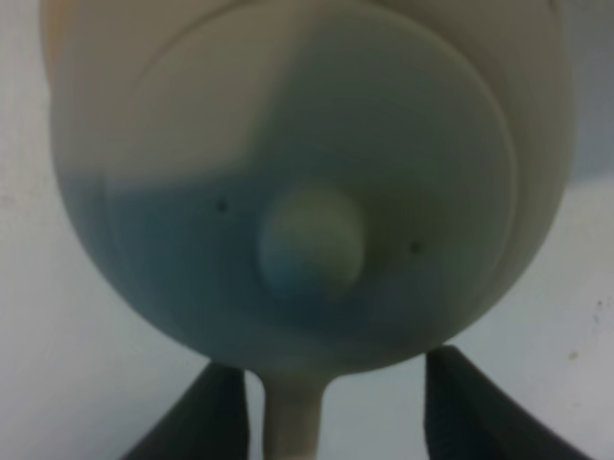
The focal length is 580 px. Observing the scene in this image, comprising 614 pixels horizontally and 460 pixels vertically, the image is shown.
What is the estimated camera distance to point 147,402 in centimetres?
18.8

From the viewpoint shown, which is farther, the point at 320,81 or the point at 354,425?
the point at 354,425

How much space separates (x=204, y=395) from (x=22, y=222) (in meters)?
0.086

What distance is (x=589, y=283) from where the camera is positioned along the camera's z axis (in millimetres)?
169

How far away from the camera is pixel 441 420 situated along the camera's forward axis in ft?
0.310

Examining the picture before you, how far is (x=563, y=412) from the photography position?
196 mm

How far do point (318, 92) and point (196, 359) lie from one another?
119 millimetres

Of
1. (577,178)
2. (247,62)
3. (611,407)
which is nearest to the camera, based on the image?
(247,62)

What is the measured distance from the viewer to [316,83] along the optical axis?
0.269 feet

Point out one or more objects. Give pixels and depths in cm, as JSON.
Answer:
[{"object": "handle", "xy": [288, 422], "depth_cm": 11.5}]

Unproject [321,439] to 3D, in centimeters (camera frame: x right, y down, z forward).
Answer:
(0.6, 7.0, 19.9)

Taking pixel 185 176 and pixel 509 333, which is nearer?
pixel 185 176

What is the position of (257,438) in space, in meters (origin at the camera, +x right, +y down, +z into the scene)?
(-0.009, 0.037, 0.105)

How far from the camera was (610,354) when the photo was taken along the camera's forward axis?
182 millimetres

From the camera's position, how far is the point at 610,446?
205 mm

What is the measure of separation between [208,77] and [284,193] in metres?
0.020

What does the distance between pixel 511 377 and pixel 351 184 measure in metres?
0.129

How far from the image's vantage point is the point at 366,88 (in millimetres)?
83
